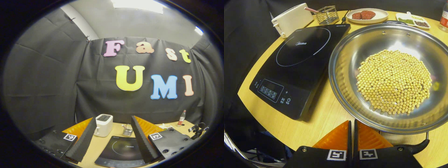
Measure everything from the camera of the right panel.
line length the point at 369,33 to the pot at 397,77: 13.5cm
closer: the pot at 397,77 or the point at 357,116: the point at 357,116
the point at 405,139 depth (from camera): 13.5cm
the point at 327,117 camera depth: 20.8cm
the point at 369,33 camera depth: 20.8cm
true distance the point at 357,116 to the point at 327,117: 10.2cm
